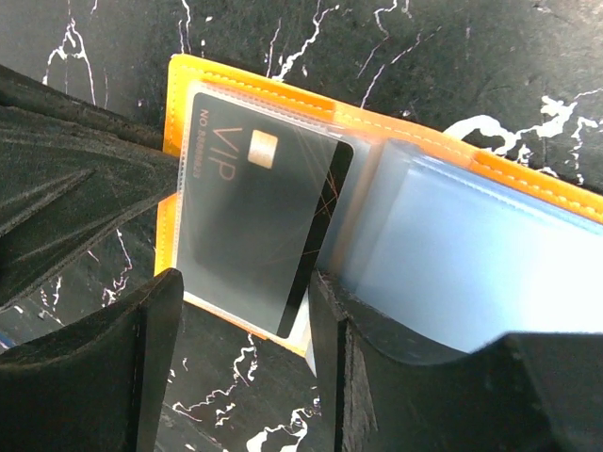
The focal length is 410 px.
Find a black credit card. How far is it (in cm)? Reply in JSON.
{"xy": [267, 169], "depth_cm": 13.0}
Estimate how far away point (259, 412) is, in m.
0.205
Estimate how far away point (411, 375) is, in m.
0.047
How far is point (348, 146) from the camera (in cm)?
11.8
